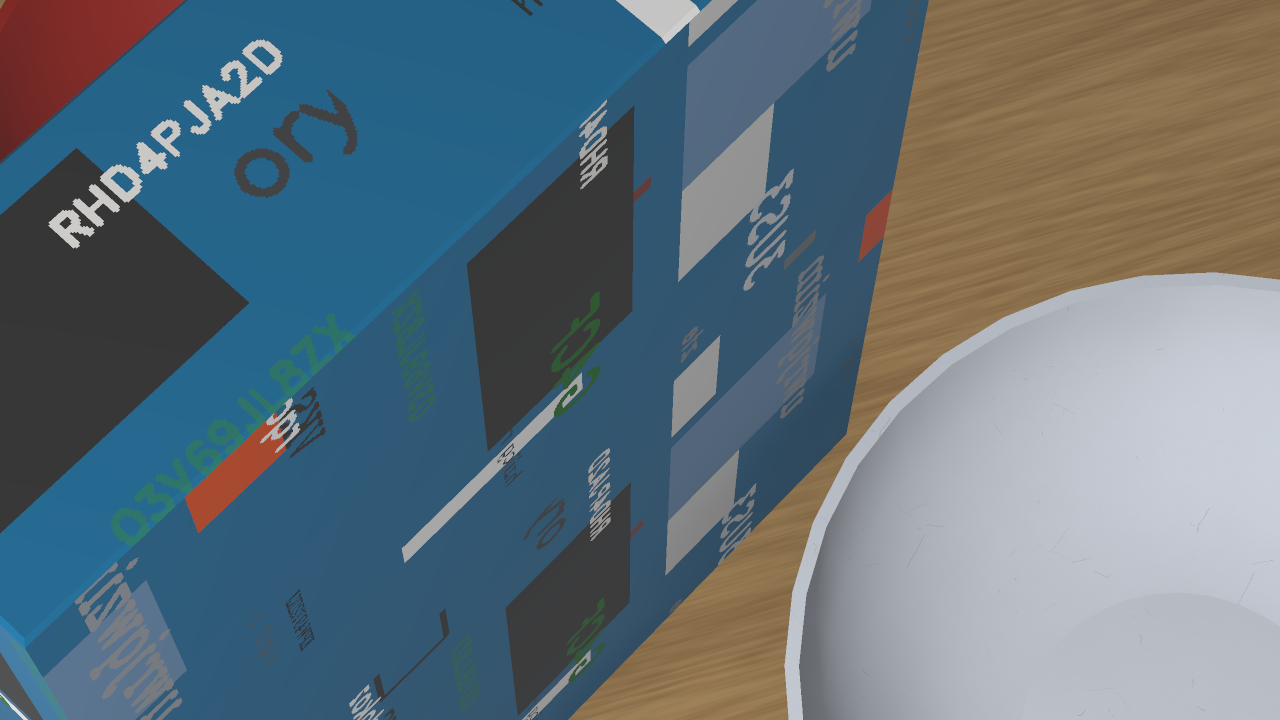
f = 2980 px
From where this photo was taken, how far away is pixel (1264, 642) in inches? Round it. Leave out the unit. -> 27
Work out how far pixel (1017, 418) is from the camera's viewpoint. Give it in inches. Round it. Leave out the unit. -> 26
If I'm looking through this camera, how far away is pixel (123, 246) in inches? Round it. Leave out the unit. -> 16
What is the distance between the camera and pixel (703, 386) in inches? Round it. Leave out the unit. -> 22
